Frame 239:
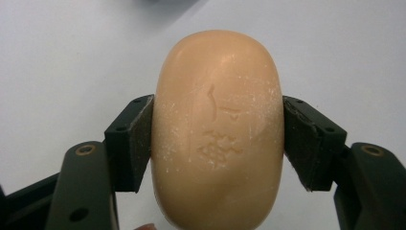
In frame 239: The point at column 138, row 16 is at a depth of 22.4 centimeters.
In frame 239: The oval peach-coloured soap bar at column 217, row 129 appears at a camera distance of 7.5 centimeters.
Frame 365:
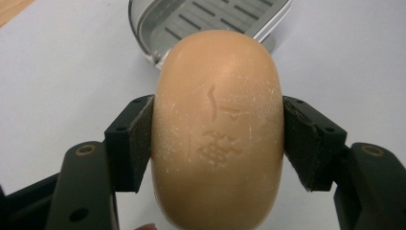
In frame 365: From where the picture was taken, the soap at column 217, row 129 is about 7.4 centimeters away.
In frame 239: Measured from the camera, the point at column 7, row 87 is 20.1 centimeters away.
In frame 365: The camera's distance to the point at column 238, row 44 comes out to 8.7 centimeters.
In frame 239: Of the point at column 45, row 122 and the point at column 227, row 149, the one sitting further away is the point at column 45, row 122.
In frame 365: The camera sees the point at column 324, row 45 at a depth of 20.0 centimeters.
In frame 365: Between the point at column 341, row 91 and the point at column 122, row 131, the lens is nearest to the point at column 122, row 131.
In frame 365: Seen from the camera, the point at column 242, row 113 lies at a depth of 7.7 centimeters.
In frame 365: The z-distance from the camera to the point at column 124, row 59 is 19.2 centimeters.
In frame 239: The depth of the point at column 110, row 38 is 21.7 centimeters.
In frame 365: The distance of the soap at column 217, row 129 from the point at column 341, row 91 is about 17.3 centimeters.
